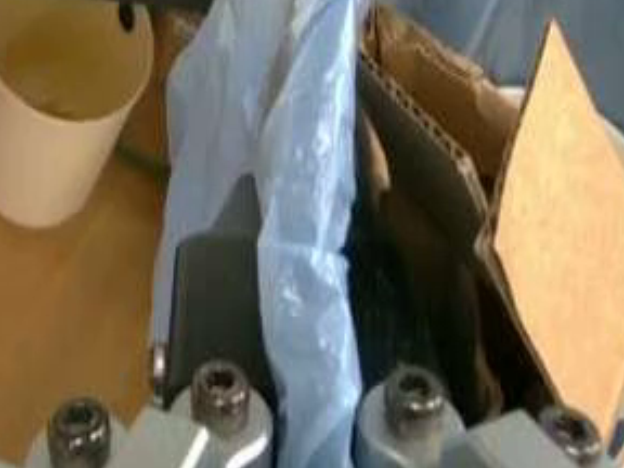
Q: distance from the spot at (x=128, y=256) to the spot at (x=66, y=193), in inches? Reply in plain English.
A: The distance of the spot at (x=128, y=256) from the spot at (x=66, y=193) is about 5.6 inches.
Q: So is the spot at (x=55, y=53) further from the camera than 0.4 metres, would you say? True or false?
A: True
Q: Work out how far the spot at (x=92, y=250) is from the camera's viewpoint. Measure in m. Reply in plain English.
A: Relative to the camera, the spot at (x=92, y=250) sits at a depth of 1.001 metres.
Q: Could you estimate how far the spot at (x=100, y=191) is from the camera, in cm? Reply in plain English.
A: Seen from the camera, the spot at (x=100, y=191) lies at a depth of 104.0 centimetres.
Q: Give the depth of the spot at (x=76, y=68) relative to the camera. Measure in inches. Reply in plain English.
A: From the lens, the spot at (x=76, y=68) is about 38.7 inches away.
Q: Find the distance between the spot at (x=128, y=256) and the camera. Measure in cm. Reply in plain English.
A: The range from the camera to the spot at (x=128, y=256) is 102.8 centimetres.
